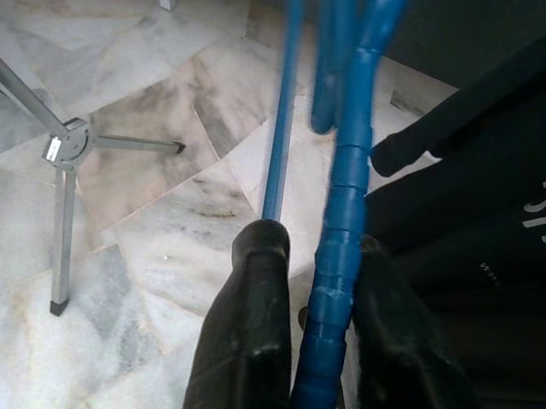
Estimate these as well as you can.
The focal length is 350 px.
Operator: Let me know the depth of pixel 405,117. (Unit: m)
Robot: 1.004
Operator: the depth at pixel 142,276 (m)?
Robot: 0.765
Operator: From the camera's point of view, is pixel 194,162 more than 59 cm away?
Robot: yes
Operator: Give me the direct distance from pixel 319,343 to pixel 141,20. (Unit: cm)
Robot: 116.5
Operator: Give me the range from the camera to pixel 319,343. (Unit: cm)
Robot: 6.7
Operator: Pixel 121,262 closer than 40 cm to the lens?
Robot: no
